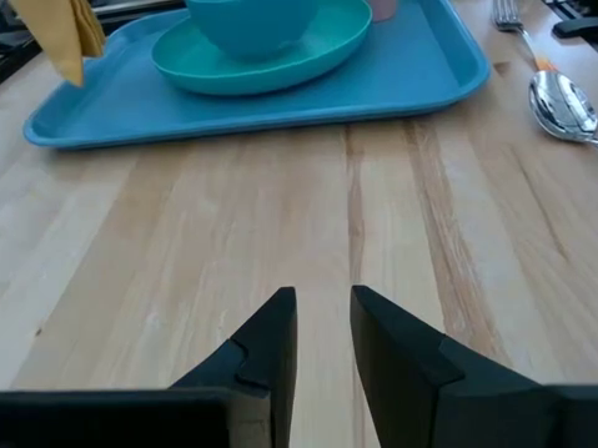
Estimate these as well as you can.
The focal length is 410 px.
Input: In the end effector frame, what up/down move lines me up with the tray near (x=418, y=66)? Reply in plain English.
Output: In the end effector frame, the vertical misalignment between the approach axis and the tray is 7.2 centimetres up.
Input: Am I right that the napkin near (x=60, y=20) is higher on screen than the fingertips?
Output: Yes.
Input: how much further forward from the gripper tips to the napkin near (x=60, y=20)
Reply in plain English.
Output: For the fingertips to be even with the napkin, the arm must advance 34.7 centimetres.
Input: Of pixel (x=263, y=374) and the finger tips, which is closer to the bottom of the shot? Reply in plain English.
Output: Pixel (x=263, y=374) is nearer the bottom of the shot than the finger tips.
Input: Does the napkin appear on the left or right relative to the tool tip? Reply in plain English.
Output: To center on the napkin, the arm must translate left.
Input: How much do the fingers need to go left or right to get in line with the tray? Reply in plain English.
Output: The left-right offset of the tray with respect to the end effector is 12.6 centimetres right.
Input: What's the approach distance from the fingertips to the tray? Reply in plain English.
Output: Moving straight along its axis, the tool tip reaches the level of the tray after 33.8 centimetres.
